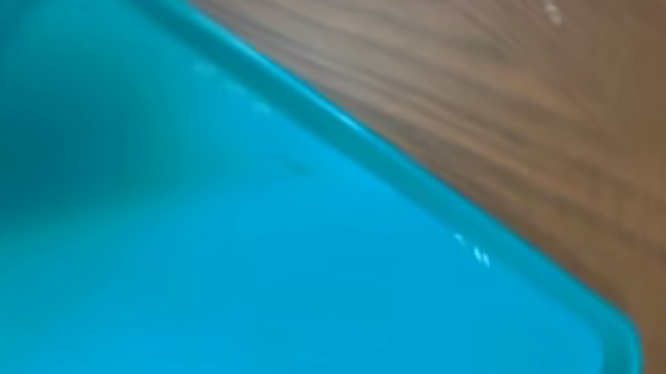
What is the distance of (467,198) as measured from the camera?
14.89 inches

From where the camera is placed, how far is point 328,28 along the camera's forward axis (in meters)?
0.339

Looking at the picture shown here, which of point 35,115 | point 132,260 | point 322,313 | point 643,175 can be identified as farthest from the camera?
point 643,175

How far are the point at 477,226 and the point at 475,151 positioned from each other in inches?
1.57

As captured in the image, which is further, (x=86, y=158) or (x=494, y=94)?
(x=494, y=94)

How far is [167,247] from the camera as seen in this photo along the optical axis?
0.333 m

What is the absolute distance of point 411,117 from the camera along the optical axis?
362 mm

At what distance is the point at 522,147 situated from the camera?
386 millimetres

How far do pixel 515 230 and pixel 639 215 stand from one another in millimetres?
79

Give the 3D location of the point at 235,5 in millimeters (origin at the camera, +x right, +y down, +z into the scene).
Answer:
(-46, -84, 323)

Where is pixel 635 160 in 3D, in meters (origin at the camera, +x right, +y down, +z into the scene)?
(0.168, -0.014, 0.409)

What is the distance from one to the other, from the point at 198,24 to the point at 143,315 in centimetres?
14.4

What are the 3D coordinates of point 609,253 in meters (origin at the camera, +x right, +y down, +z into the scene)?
(0.159, 0.040, 0.418)

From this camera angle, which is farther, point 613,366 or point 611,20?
point 613,366

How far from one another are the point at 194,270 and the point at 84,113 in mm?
93

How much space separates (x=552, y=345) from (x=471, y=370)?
5.2cm

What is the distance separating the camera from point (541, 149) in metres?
0.389

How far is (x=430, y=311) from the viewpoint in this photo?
38.8 centimetres

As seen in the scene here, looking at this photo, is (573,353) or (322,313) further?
(573,353)

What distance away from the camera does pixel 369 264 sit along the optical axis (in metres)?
0.370

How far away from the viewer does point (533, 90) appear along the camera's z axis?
38.0 centimetres

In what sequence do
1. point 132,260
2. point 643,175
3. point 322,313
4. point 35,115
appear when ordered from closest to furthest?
1. point 35,115
2. point 132,260
3. point 322,313
4. point 643,175

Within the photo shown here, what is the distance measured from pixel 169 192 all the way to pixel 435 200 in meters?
0.138
